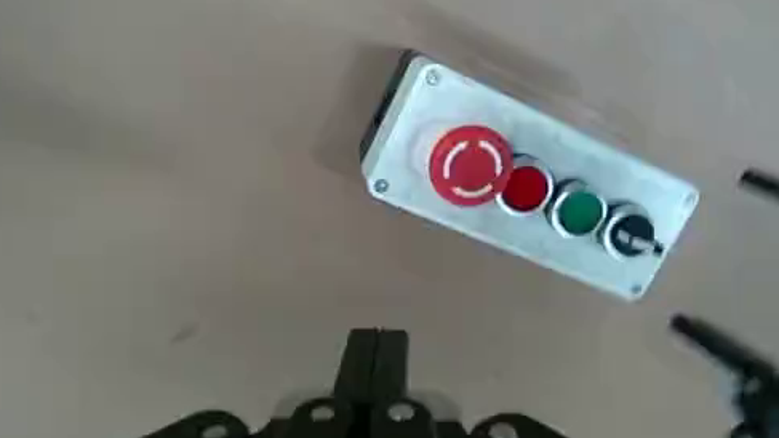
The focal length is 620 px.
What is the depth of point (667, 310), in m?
0.431
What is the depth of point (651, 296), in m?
0.425
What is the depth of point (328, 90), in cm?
35.1
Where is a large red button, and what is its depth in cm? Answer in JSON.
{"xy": [469, 162], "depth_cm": 28.4}
